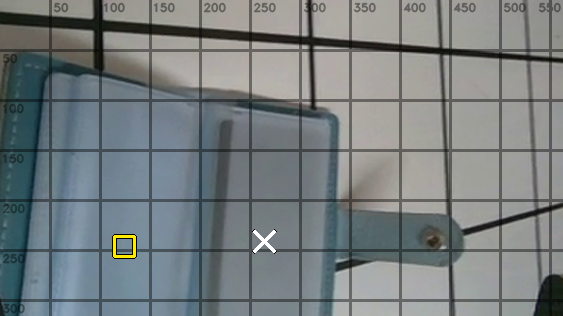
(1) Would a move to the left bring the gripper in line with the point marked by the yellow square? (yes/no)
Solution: Yes
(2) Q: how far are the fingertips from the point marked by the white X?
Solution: It measures 13.6 cm.
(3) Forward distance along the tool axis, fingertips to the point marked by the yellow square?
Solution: That'd be 7.1 cm.
